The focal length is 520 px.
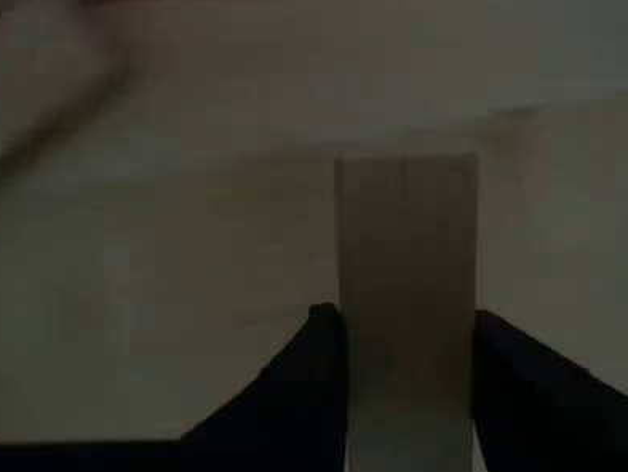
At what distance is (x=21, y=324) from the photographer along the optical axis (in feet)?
0.523

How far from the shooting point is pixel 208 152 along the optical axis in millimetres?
156

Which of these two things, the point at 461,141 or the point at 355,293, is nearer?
the point at 355,293

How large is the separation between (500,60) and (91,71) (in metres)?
0.118

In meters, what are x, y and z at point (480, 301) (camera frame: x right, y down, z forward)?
(0.054, 0.021, 0.164)

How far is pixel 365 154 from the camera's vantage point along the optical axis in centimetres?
15.7

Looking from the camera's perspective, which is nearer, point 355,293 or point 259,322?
point 355,293

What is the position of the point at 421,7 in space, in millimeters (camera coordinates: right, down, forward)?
(32, -69, 153)

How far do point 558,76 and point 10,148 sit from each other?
0.525 feet

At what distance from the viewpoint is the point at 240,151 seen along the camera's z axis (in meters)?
0.156

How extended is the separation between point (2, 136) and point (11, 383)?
2.85 inches

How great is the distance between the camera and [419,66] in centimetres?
15.5

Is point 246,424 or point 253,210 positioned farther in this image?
point 253,210

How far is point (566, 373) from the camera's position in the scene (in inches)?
2.76

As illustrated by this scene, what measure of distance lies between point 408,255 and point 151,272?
9.0 centimetres

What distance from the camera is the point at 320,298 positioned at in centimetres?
16.2

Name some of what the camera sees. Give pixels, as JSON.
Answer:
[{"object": "tan wooden block", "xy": [406, 288]}]

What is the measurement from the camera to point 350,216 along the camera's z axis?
0.329ft
